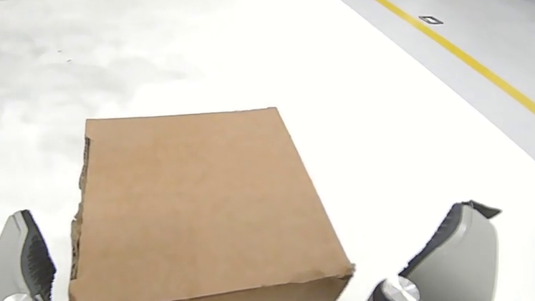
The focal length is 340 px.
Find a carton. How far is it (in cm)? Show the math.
Pixel: (197, 206)
Edges: (72, 253), (337, 235)
Apparent size = √((337 − 72)² + (253 − 235)²) = 266 px
Real size ≈ 8.0 cm
Depth = focal length × real size ÷ apparent size = 340 × 8.0 ÷ 266 = 10.2 cm
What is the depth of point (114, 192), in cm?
11.2
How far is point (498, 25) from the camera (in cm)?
211.0
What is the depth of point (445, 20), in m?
2.087
